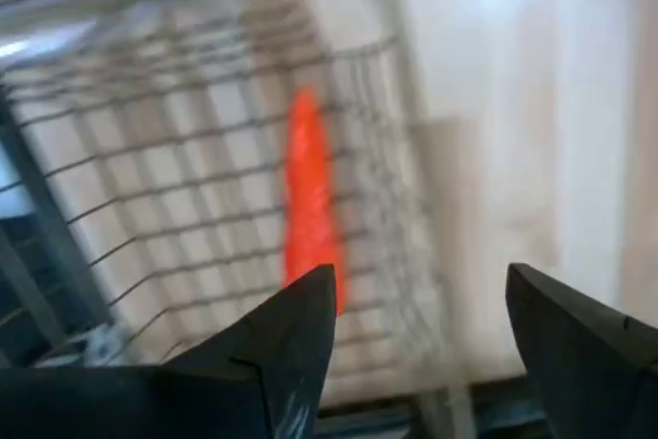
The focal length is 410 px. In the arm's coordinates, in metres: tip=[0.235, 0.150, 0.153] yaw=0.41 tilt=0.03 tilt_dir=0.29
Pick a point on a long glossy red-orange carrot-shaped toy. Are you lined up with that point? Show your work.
Long glossy red-orange carrot-shaped toy: pixel (312, 248)
Going straight down, the gripper lands at: (395, 155)
Gap right in the image: about -0.052 m
Gap up in the image: about -0.052 m
Image right, in the arm's axes = (cos(yaw), sin(yaw)) = (cos(0.41), sin(0.41)) = (0.917, 0.399)
Image up, in the arm's axes = (-sin(yaw), cos(yaw)) = (-0.399, 0.917)
Move = gap right * image right + gap up * image up = -0.052 * (0.917, 0.399) + (-0.052) * (-0.399, 0.917) = (-0.027, -0.068) m
New position = tip + move = (0.235, 0.150) + (-0.027, -0.068) = (0.208, 0.082) m
Distance to move = sqrt((-0.027)^2 + (-0.068)^2) = 0.073 m
Lined up (within 0.02 m)? 0.073 >= 0.02, so no
